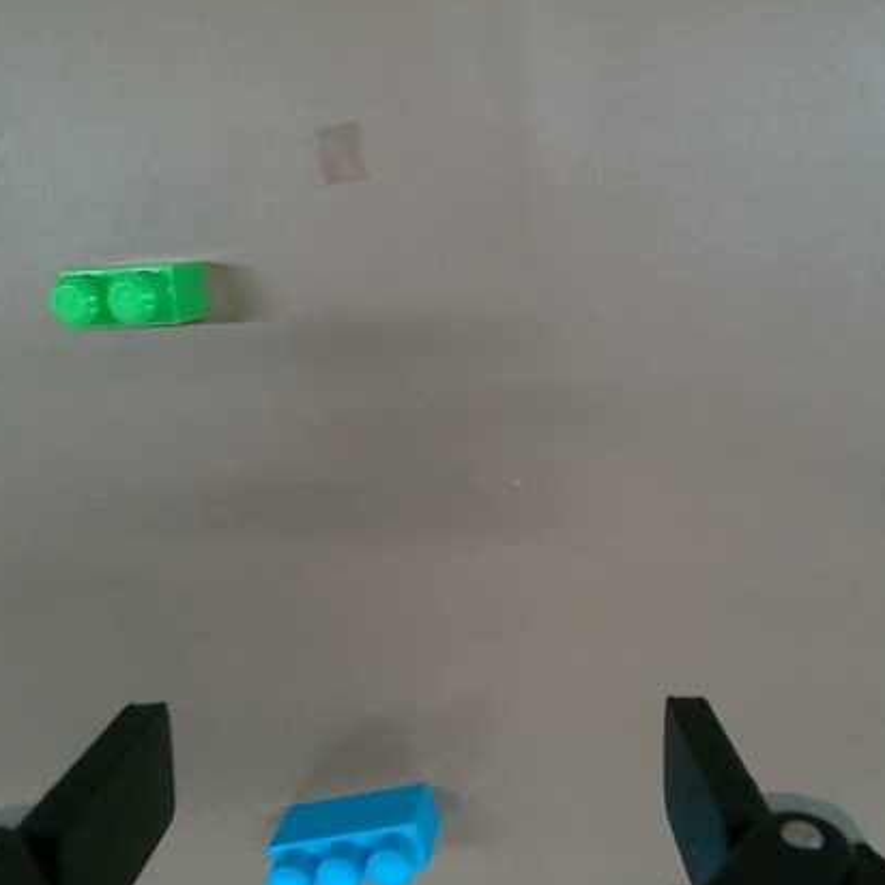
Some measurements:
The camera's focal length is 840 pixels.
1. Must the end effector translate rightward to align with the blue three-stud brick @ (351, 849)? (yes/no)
no
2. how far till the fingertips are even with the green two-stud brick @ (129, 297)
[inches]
10.4
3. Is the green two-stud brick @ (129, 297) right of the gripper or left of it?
left
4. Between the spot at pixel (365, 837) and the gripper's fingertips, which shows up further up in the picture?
the gripper's fingertips
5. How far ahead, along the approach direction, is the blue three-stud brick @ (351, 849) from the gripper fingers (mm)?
303
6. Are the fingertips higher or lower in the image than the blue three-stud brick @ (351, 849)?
higher
